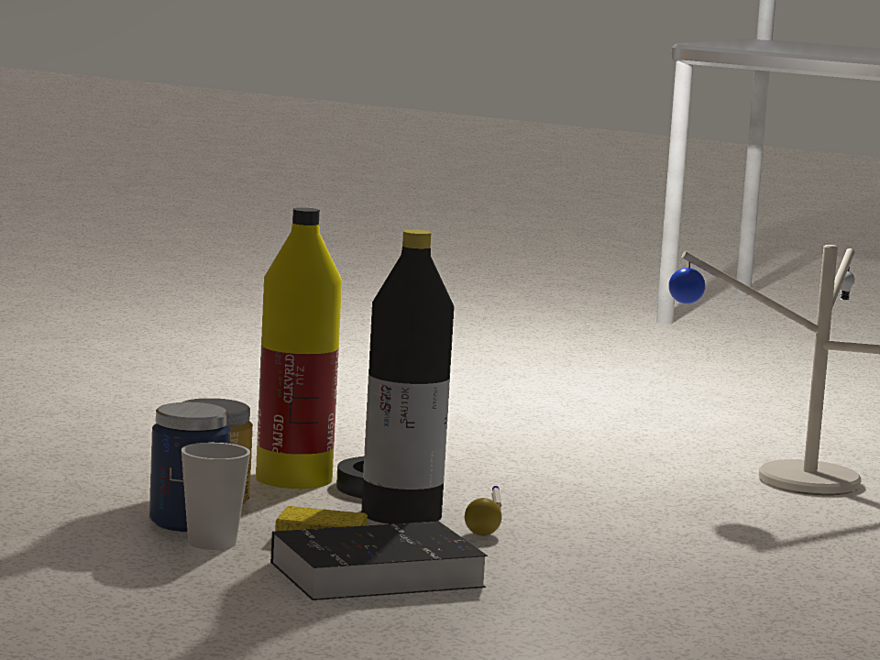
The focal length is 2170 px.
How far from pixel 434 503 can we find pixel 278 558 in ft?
0.81

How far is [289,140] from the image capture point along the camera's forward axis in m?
6.12

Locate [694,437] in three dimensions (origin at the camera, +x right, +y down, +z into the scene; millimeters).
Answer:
(328, 139, 2802)

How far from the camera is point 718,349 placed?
11.171 feet

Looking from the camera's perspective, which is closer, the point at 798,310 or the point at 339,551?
the point at 339,551

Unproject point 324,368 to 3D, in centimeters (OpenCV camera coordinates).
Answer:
(-13.0, 4.4, 242.8)

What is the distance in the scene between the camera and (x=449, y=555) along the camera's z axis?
2109 millimetres

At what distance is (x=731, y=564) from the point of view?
2.25 metres

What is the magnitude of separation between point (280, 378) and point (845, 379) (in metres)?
1.12

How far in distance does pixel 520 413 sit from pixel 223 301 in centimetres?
85.1

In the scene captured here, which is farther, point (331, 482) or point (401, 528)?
point (331, 482)

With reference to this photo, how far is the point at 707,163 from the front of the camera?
20.188ft

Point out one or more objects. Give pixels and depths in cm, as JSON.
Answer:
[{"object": "cup", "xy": [214, 492], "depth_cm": 217.5}]

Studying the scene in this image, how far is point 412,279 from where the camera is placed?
2.29 meters

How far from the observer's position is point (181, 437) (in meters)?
2.23

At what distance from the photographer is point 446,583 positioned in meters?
2.10

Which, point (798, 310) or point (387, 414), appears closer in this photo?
point (387, 414)

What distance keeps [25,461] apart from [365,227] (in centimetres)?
207.1
